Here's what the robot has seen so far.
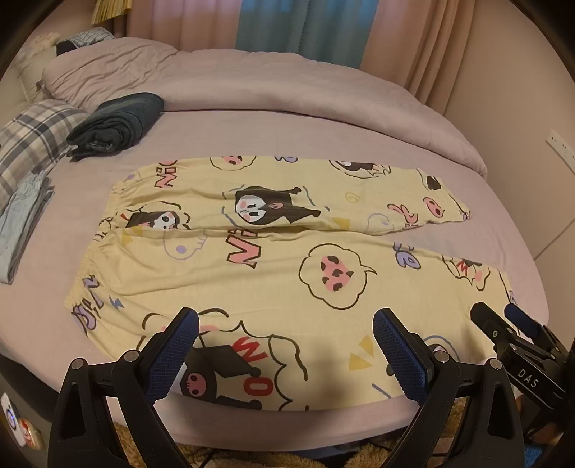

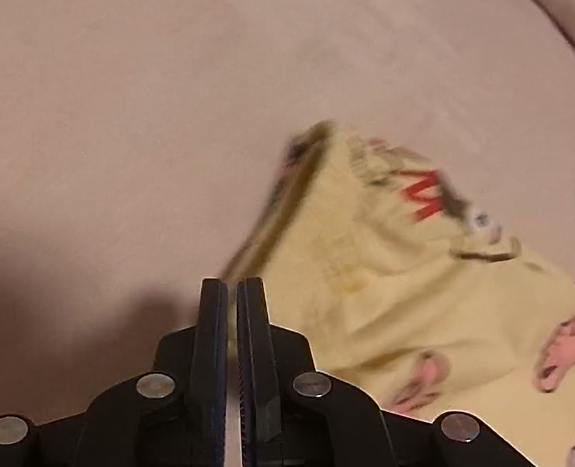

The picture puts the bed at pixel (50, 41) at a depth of 16.6 cm.
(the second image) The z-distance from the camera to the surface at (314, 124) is 22.7 cm.
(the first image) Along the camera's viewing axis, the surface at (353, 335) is 20.4 cm out.
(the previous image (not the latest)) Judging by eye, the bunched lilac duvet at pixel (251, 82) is 47.0 cm from the camera.
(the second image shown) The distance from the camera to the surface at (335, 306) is 18.0 cm.
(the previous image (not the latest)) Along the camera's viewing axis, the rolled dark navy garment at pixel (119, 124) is 30.3 cm out.
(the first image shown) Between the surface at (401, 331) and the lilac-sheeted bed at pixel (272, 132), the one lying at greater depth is the lilac-sheeted bed at pixel (272, 132).
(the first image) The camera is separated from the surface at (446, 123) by 66.9 cm.
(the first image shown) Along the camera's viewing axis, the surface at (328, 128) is 50.3 cm out.
